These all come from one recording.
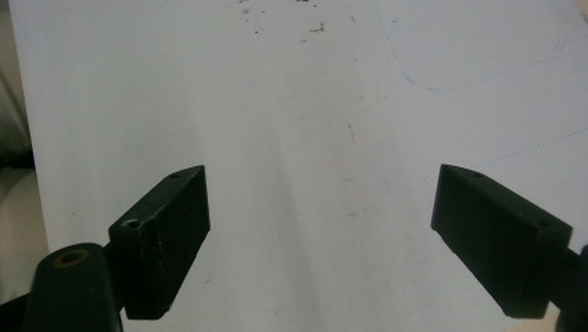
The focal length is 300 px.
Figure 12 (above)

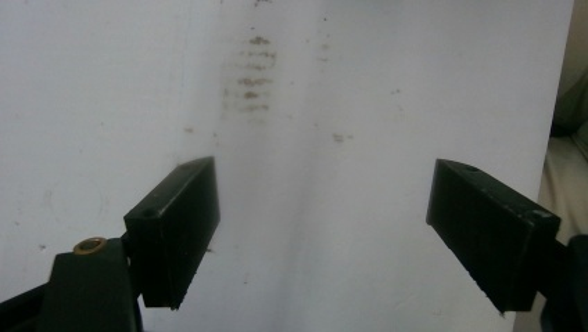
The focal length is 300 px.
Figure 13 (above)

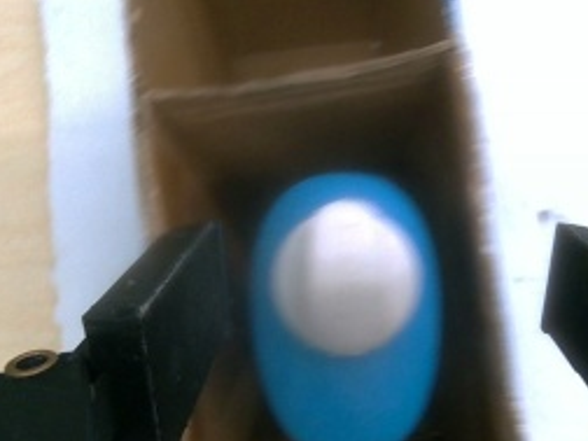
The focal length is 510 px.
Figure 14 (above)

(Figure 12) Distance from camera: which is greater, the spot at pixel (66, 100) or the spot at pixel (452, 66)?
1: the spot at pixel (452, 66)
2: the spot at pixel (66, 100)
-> 1: the spot at pixel (452, 66)
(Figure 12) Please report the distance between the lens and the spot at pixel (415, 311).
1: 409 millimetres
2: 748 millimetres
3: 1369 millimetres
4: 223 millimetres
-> 4: 223 millimetres
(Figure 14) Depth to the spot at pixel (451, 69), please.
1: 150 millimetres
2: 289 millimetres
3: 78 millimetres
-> 1: 150 millimetres
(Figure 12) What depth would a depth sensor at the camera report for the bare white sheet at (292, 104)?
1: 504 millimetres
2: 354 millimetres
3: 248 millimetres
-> 3: 248 millimetres
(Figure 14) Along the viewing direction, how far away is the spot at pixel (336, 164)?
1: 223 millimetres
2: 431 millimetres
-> 1: 223 millimetres
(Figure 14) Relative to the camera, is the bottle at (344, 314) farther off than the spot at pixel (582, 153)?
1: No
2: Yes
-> 1: No
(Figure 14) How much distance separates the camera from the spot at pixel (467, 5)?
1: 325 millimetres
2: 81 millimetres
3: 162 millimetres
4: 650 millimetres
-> 1: 325 millimetres
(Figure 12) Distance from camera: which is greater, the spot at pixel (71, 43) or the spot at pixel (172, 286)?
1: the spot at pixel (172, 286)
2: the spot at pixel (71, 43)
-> 2: the spot at pixel (71, 43)
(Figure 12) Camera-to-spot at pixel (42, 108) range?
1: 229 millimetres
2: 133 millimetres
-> 1: 229 millimetres
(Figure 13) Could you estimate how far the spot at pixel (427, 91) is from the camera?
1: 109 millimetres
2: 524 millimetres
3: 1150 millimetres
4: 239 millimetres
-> 4: 239 millimetres
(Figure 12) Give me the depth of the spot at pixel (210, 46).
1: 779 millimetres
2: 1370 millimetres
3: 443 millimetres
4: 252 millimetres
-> 4: 252 millimetres
